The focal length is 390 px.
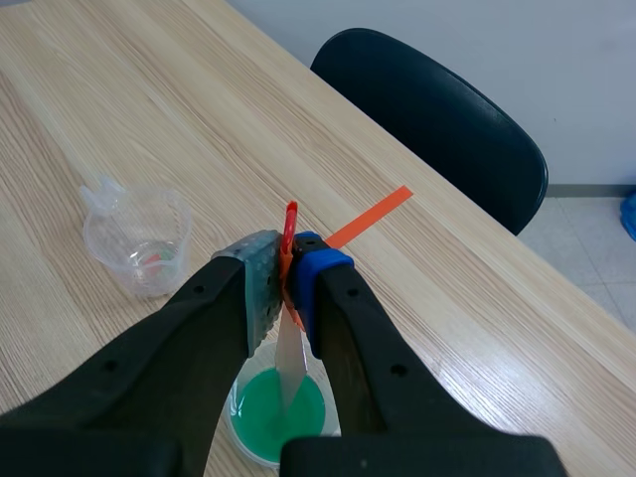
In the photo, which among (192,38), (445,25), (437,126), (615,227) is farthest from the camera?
(615,227)

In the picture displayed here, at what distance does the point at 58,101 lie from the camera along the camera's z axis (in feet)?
1.750

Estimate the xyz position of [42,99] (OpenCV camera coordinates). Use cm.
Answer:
(-38.9, -18.9, 53.0)

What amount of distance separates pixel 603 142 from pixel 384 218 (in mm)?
1278

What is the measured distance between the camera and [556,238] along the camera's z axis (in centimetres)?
149.3

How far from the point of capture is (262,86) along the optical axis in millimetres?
618

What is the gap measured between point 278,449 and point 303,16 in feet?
2.793

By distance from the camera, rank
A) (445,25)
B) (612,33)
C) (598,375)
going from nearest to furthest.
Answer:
(598,375) < (445,25) < (612,33)

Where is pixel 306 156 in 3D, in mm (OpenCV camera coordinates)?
(-24, -113, 552)

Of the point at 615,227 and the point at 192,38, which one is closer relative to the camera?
the point at 192,38

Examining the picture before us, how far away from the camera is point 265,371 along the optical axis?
0.364m

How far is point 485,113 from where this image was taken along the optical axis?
1.839 ft

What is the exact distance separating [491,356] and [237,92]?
0.509 m

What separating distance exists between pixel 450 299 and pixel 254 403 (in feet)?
0.831

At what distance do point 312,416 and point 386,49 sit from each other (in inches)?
21.47

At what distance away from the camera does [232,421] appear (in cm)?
34.8

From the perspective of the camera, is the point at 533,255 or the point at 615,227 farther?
the point at 615,227

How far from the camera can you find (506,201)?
0.547 metres

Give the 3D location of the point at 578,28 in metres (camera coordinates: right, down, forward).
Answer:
(0.646, -0.527, 0.971)

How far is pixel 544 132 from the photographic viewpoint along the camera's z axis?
127.3 centimetres

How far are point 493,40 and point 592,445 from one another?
92.1 centimetres

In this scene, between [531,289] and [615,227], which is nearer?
[531,289]

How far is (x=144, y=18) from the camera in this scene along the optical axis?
66.7cm
